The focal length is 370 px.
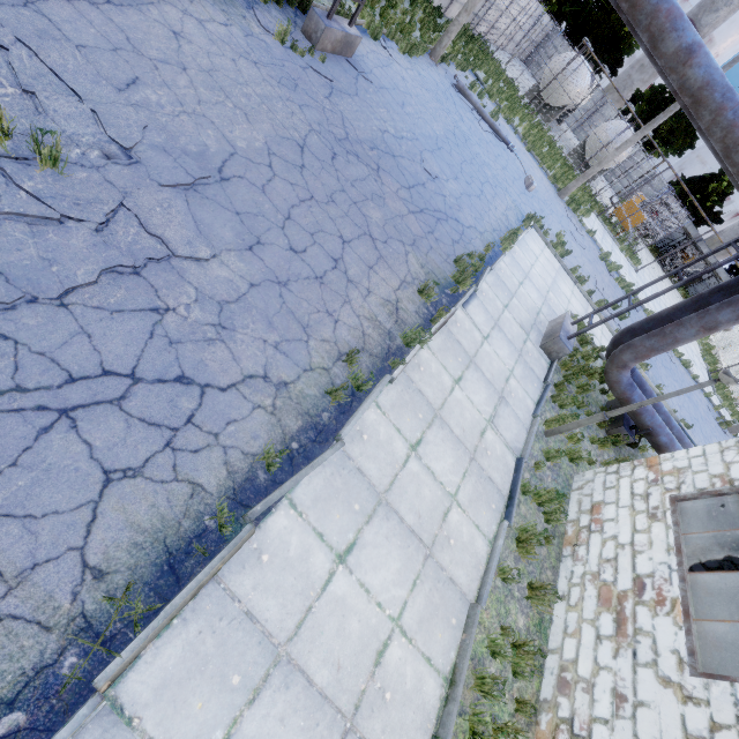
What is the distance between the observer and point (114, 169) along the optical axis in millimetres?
4570

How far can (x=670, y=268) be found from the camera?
36.0m

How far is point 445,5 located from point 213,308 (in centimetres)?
2744

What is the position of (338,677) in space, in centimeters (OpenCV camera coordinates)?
(-31, 309, 371)

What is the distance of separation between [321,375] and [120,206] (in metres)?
3.17

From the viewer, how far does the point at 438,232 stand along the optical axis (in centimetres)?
939

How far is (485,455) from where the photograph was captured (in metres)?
6.70

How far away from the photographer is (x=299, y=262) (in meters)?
5.87

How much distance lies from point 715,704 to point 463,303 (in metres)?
7.02

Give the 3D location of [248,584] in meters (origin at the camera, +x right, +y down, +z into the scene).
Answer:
(-1.17, 2.08, 3.57)

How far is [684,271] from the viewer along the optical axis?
3988 centimetres

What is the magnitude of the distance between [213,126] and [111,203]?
2642 millimetres

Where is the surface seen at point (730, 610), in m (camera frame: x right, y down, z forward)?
(7.57, 5.05, 7.75)

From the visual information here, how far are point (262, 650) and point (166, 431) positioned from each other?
2255 mm

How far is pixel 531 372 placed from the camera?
30.5 feet

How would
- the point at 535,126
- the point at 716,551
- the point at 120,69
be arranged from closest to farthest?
the point at 120,69 → the point at 716,551 → the point at 535,126

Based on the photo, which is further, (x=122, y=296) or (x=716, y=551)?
(x=716, y=551)

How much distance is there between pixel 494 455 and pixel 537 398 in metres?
2.78

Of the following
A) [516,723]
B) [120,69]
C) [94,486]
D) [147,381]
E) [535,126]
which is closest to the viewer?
[94,486]

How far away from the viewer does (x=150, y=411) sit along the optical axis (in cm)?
368

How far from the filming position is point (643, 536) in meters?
6.07

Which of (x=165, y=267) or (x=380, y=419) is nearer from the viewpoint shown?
(x=165, y=267)

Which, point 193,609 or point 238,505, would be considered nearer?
point 193,609
